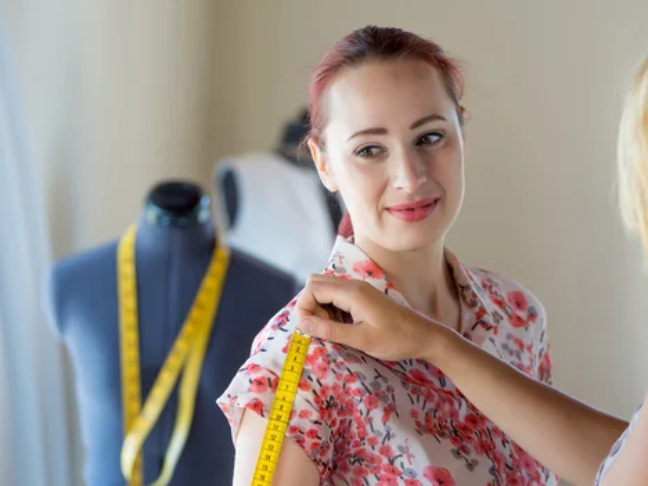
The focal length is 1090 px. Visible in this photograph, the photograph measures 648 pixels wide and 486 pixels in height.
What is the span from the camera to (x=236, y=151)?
16.2 ft

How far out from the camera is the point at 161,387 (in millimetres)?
2507

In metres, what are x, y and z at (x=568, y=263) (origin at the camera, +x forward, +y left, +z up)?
(4.53, -1.02, -0.09)

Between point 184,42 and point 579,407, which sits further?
point 184,42

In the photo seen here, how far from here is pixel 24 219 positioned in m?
3.01

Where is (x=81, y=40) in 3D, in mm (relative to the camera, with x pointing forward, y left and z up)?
(3560, 792, 659)

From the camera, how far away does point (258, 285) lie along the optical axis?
2.58 meters

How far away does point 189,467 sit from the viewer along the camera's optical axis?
8.15ft

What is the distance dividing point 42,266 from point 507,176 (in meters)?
2.18

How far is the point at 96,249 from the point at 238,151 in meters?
2.36

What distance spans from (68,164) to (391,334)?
7.44ft

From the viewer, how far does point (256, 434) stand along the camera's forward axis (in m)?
1.36

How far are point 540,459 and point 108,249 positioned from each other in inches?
54.5

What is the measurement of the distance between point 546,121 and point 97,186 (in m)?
1.90

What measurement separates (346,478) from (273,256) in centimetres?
238

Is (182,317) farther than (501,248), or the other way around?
(501,248)

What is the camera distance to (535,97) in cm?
450

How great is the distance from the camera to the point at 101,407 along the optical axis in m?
2.53

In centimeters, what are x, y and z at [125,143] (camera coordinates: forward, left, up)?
(401, 73, 37)

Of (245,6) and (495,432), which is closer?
(495,432)

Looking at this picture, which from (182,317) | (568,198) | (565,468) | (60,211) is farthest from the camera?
(568,198)

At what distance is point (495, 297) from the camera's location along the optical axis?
5.70ft

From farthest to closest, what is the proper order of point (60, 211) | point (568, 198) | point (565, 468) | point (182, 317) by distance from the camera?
point (568, 198), point (60, 211), point (182, 317), point (565, 468)
